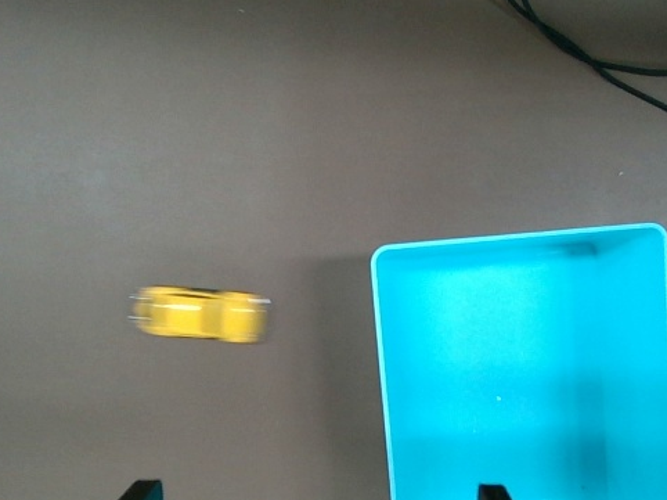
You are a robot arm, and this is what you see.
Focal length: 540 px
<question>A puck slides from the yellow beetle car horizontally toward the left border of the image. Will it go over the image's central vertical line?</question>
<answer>No</answer>
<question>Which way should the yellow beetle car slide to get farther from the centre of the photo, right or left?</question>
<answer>Left</answer>
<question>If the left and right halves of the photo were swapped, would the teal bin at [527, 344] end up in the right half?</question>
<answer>No</answer>
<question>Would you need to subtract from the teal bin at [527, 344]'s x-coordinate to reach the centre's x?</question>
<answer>Yes</answer>
